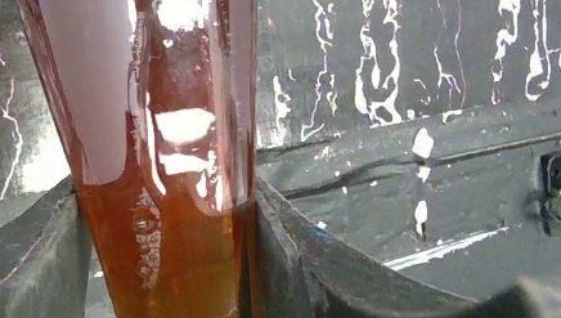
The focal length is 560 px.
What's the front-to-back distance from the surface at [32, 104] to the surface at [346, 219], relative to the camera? 13.0 centimetres
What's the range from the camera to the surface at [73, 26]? 9.7 centimetres
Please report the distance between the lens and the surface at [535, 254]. 51.9 centimetres
